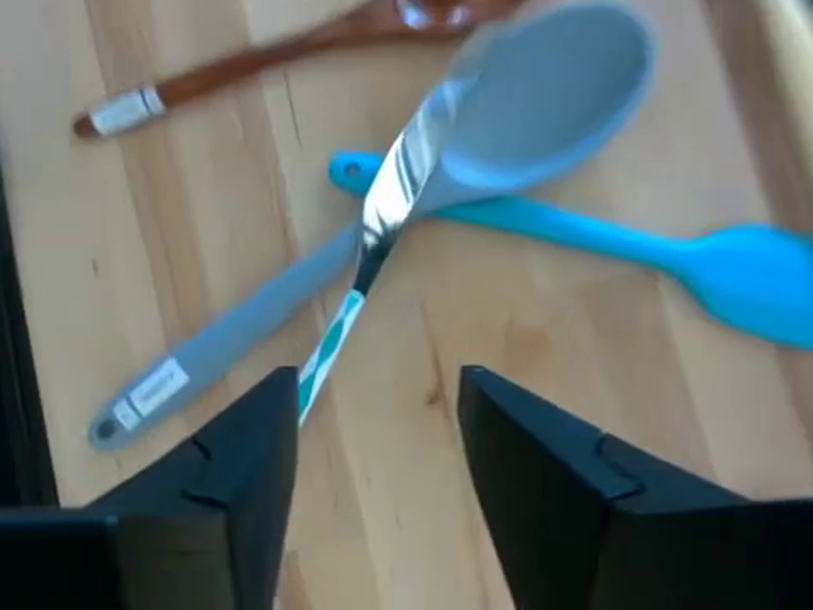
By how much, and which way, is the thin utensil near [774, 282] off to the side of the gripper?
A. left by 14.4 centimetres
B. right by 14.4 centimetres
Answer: B
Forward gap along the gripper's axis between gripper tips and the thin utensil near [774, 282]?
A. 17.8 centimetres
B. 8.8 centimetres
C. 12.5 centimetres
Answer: B
